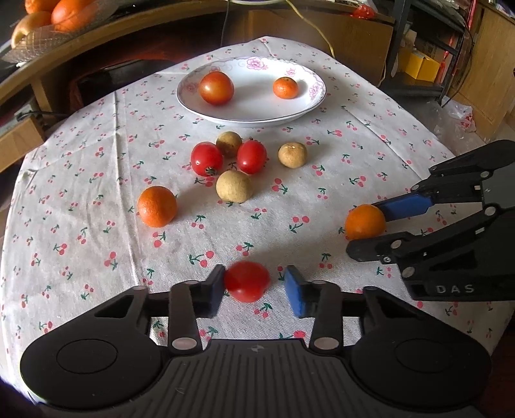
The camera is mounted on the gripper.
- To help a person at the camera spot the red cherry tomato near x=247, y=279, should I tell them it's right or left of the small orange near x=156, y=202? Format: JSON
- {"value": "right"}
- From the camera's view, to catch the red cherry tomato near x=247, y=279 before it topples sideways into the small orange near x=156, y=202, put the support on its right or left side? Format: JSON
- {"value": "left"}
